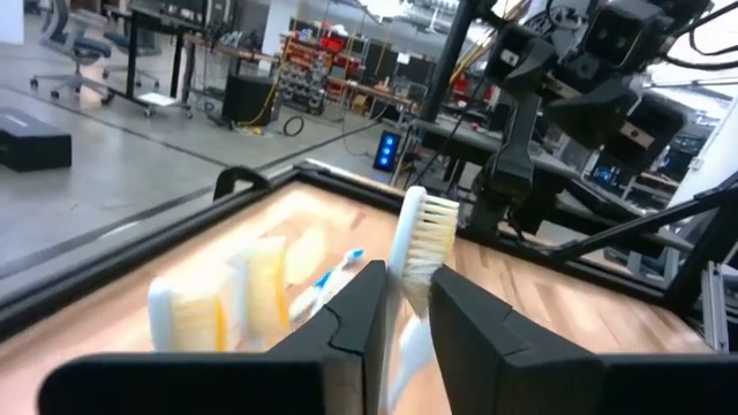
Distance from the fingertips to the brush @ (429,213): 2.0 centimeters.
